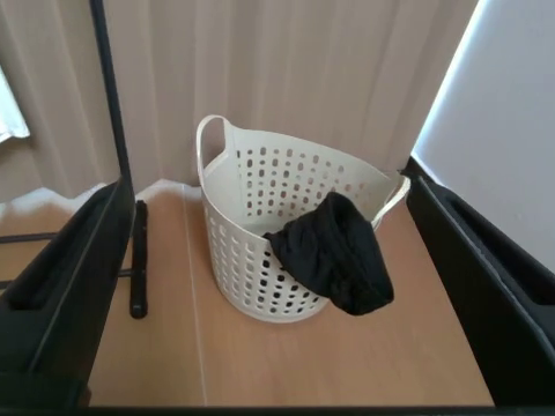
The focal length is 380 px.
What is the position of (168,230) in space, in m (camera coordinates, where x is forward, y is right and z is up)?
(1.140, -0.333, -0.070)

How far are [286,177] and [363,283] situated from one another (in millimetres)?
468

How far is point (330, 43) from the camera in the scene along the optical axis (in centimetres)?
108.2

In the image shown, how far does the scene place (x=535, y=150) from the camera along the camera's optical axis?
100.3 centimetres

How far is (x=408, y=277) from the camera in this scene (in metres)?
1.13

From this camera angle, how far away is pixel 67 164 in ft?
3.55

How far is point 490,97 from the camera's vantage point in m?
1.12

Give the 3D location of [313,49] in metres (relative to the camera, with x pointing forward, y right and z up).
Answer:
(1.078, 0.101, 0.446)

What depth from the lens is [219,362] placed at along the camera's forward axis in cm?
84.5

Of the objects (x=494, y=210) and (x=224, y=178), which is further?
(x=494, y=210)

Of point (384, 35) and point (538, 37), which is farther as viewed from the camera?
point (384, 35)

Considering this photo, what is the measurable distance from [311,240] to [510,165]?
71.9 cm

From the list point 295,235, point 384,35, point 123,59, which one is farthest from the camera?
point 384,35

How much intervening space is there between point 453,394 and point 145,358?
69.3 centimetres

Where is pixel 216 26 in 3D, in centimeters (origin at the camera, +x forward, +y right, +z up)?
(96.4, -15.6, 46.7)

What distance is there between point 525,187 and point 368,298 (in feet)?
2.13

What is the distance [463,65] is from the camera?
1.20 metres

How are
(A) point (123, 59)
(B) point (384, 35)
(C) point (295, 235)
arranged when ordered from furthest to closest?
1. (B) point (384, 35)
2. (A) point (123, 59)
3. (C) point (295, 235)

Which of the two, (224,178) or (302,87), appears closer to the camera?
(224,178)

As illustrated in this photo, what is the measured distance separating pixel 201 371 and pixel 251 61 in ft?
2.62

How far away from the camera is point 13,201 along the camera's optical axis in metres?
1.13

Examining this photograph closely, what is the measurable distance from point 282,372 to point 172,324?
11.09 inches

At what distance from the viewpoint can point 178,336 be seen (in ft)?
2.88
